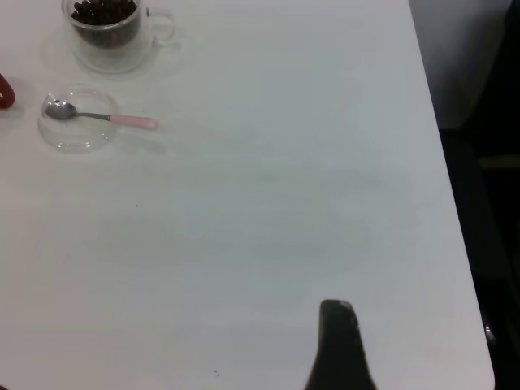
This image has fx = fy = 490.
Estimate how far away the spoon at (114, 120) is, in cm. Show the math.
Physical size ~ 12.3 cm
Endpoints: (47, 107), (154, 129)
Size in pixels = sqrt((154 - 47)**2 + (129 - 107)**2) = 109 px
Depth = focal length * physical size / size in pixels = 490 * 12.3 / 109 = 55.3 cm
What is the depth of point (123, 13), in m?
0.561
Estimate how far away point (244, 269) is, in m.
0.484
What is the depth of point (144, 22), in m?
0.581
